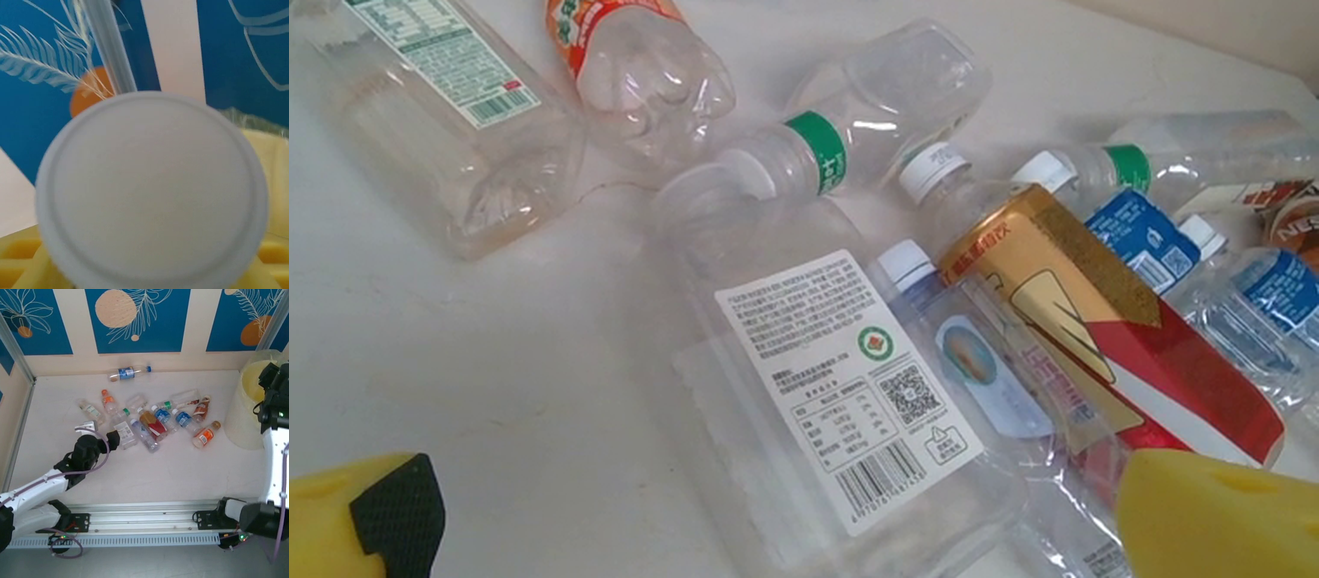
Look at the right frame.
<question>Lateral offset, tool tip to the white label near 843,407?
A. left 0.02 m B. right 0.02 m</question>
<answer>B</answer>
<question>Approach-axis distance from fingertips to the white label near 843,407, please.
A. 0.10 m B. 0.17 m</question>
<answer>A</answer>
